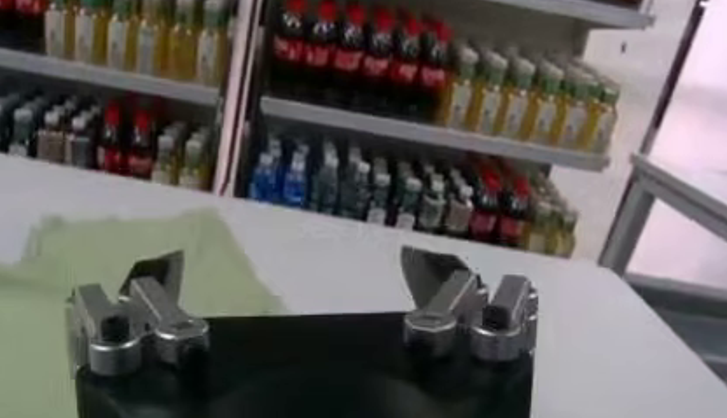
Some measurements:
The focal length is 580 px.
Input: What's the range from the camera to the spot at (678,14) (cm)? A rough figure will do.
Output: Depth: 136 centimetres.
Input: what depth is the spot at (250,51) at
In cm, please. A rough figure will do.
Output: Estimated at 122 centimetres.
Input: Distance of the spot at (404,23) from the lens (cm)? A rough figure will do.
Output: 143 centimetres.
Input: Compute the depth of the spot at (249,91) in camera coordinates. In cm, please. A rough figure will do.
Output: Close to 128 centimetres.
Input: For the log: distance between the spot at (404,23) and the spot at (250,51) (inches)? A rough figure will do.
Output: That's roughly 16 inches.
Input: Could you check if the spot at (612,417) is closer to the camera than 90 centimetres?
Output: yes
